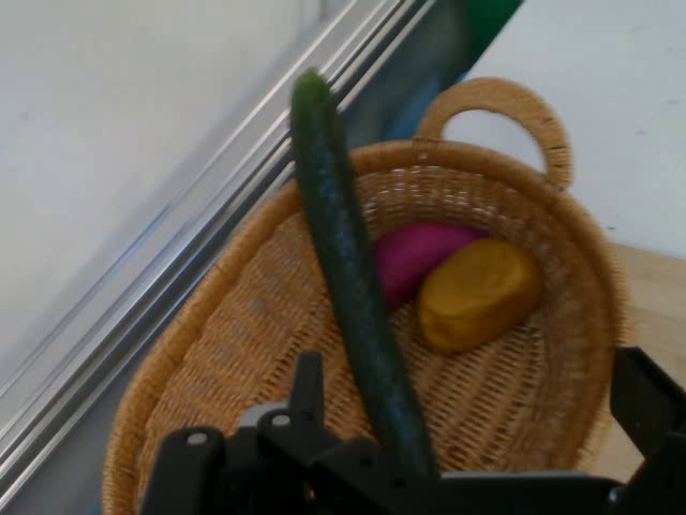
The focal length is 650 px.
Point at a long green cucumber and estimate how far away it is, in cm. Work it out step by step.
Position in the image: (348, 291)
Opposite edges: (327, 287), (377, 273)
Span in the image = sqrt((377 - 327)^2 + (287 - 273)^2) = 52 px
Physical span: about 3.4 cm
Depth = focal length * physical span / span in the image = 650 * 3.4 / 52 = 42.5 cm
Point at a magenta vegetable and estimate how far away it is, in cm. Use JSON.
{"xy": [414, 258], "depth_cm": 45.0}
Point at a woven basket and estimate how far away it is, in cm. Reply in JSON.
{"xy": [599, 282], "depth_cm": 40.2}
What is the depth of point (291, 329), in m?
0.488
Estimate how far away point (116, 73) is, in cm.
52.0
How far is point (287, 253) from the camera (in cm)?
49.0
